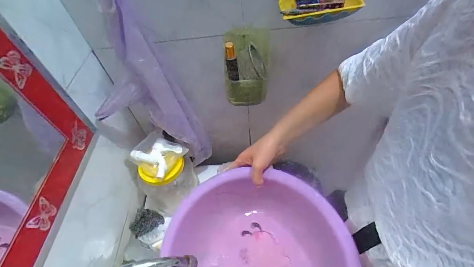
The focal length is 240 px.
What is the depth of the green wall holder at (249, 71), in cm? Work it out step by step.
Endpoints: (246, 27), (246, 105)
Real span ≈ 16.2 cm
Span in the image = 105 − 27 = 78 px
Depth = focal length × real span / span in the image = 240 × 16.2 / 78 = 49.8 cm
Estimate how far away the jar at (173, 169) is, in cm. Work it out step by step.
Endpoints: (133, 148), (189, 193)
Real span ≈ 18.0 cm
Span in the image = √((189 − 133)² + (193 − 148)²) = 72 px
Depth = focal length × real span / span in the image = 240 × 18.0 / 72 = 60.0 cm
